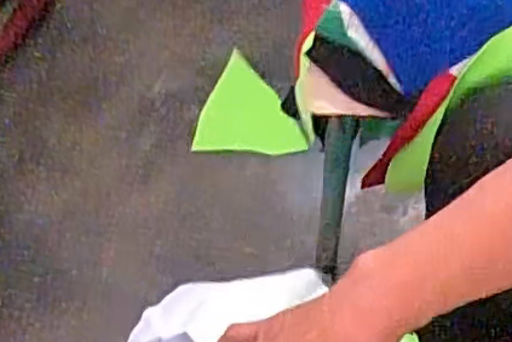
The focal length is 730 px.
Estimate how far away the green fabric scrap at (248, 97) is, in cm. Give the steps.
Endpoints: (191, 141), (308, 141)
Physical span ≈ 17.4 cm
Span in pixels = 308 - 191 = 117 px
Distance from the camera = focal length · physical span / span in pixels = 730 · 17.4 / 117 = 108.6 cm
